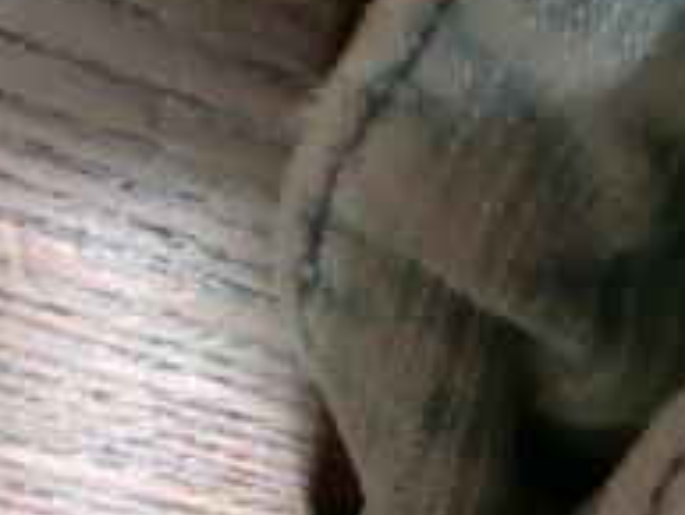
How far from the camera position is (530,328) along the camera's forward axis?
7.5 cm

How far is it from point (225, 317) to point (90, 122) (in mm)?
18

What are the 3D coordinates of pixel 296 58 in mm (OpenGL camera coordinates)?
(-2, 11, -64)

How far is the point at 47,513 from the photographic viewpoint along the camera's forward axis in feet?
0.325

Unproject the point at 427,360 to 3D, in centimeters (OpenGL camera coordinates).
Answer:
(0.6, -0.7, -7.6)

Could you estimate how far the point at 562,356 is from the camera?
0.250 ft

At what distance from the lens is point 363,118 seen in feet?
0.218

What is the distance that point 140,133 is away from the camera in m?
0.069

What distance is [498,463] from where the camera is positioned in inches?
3.12

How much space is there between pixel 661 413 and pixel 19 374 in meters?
0.045

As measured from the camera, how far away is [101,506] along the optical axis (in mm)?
98

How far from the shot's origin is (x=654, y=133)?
0.218ft

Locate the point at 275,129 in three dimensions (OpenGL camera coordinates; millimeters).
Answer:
(-4, 8, -68)

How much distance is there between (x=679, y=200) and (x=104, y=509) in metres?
0.055

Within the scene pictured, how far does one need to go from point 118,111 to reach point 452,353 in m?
0.026

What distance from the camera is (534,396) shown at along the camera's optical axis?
0.078m
